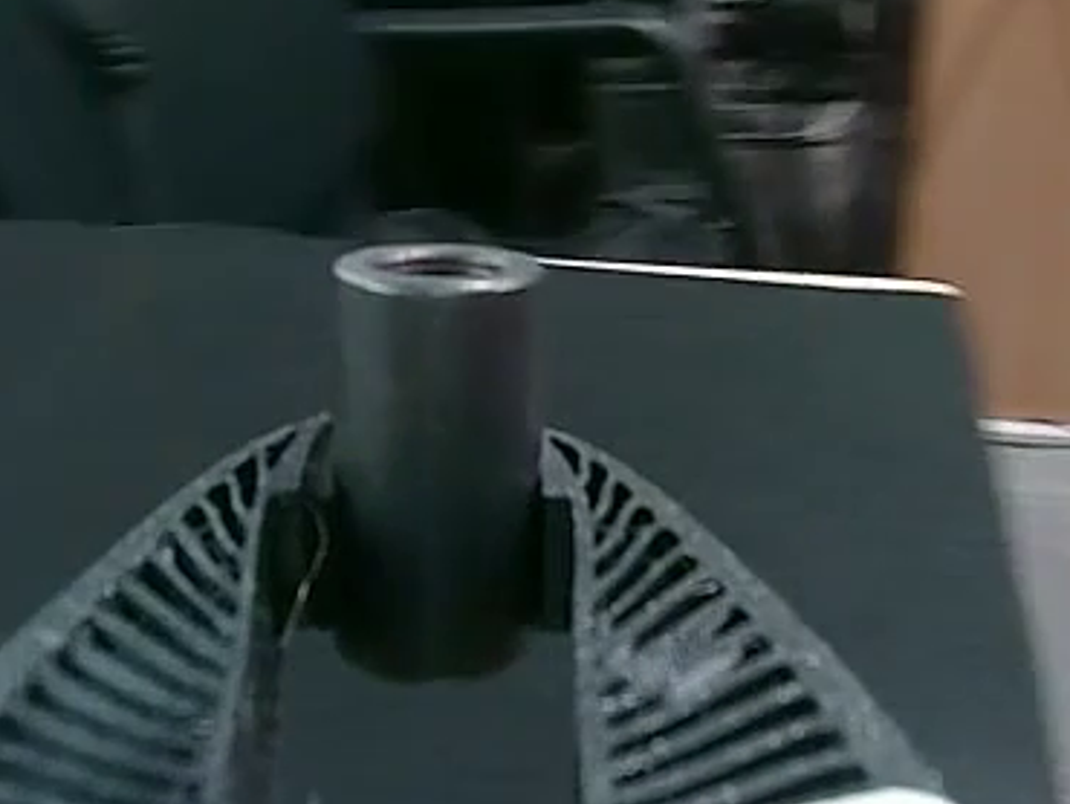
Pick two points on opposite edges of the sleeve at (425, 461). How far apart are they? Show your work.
Actual size ≈ 2.0 cm
Edge pixels: (329, 461), (540, 463)
Apparent size = √((540 - 329)² + (463 - 461)²) = 211 px
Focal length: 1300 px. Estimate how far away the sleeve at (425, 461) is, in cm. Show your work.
Depth = focal length × actual size / apparent size = 1300 × 2.0 / 211 = 12.3 cm
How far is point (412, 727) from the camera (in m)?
0.347
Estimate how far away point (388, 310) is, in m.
0.117
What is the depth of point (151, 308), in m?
0.513
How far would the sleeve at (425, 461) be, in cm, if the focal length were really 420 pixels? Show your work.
Depth = focal length × actual size / apparent size = 420 × 2.0 / 211 = 4.0 cm
